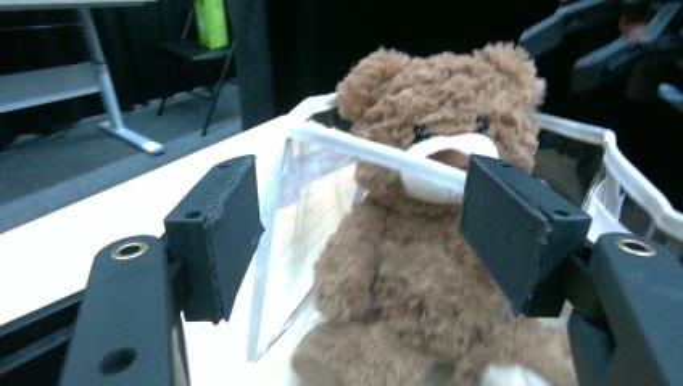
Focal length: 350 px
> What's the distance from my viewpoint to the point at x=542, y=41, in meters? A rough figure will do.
Approximately 0.30 m.
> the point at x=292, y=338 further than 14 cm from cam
yes
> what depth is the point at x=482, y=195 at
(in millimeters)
Roughly 100 mm from the viewpoint.
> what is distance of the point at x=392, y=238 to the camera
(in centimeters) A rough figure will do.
Its depth is about 26 cm.
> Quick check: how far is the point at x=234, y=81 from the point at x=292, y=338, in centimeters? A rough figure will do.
roughly 263 cm
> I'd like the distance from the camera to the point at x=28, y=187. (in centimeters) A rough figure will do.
Depth: 147 cm.
